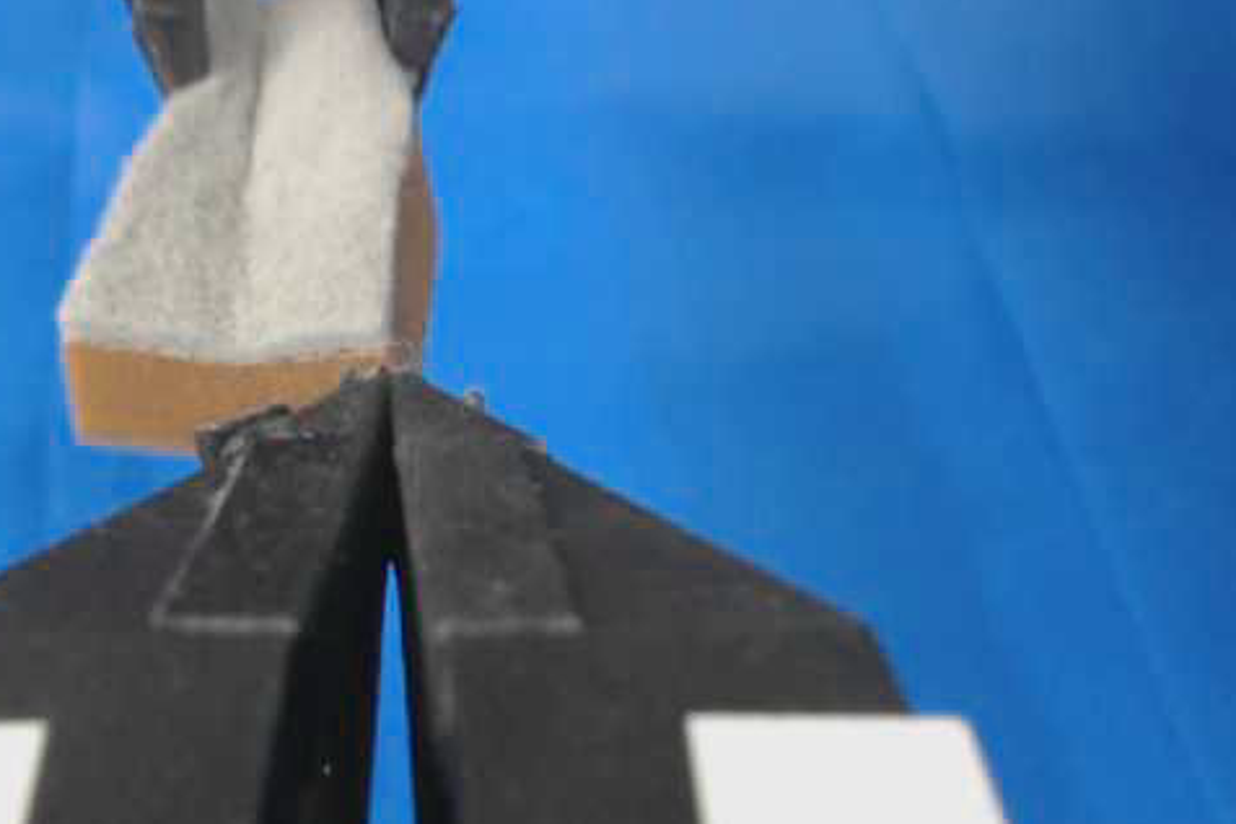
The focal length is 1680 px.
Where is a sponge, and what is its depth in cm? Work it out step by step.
Pixel: (257, 263)
Opposite edges: (101, 221), (429, 191)
Apparent size = √((429 − 101)² + (221 − 191)²) = 329 px
True size ≈ 6.0 cm
Depth = focal length × true size / apparent size = 1680 × 6.0 / 329 = 30.6 cm
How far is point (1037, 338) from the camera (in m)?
0.489
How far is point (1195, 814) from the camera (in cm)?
38.2
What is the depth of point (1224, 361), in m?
0.479
